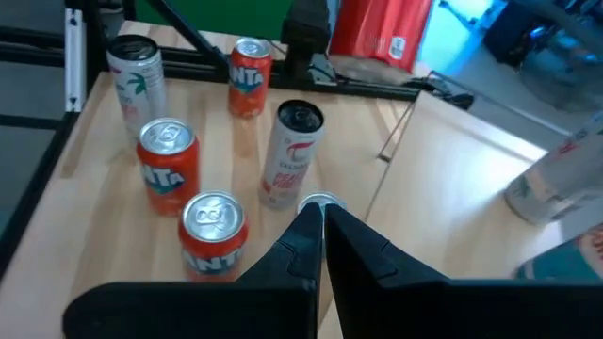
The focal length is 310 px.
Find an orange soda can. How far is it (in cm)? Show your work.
Pixel: (212, 224)
Endpoints: (179, 236), (247, 236)
Size in pixels = 247 - 179 = 68 px
Real size: about 5.9 cm
Distance = focal length * real size / size in pixels = 310 * 5.9 / 68 = 26.9 cm
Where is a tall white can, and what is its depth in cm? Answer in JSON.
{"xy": [558, 186], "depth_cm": 29.1}
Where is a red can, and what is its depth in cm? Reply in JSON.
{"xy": [168, 142], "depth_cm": 32.3}
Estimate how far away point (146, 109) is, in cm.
39.4
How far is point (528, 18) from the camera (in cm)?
279.7
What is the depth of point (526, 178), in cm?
32.5
